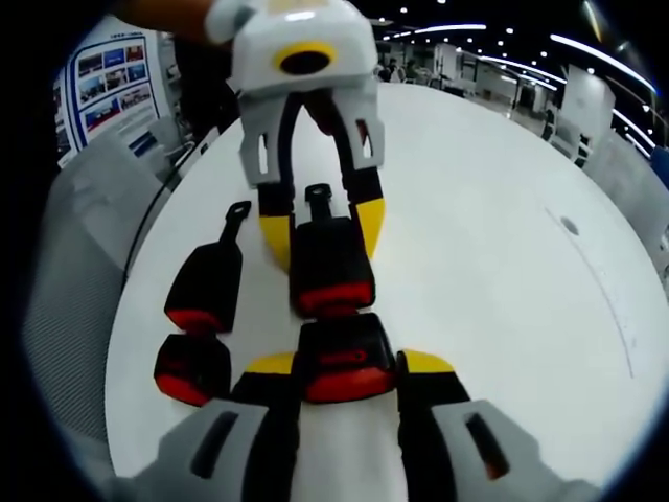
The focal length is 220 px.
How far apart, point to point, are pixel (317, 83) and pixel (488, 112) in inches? 43.9 inches
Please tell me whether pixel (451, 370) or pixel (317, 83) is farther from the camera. Pixel (317, 83)
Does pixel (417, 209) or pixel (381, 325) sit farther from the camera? Pixel (417, 209)
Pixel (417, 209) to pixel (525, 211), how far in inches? 6.6 inches
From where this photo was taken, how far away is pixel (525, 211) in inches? 8.5 inches
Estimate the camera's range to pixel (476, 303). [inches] 5.6 inches
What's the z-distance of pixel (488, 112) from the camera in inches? 28.1 inches
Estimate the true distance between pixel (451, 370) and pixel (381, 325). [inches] 2.0 inches
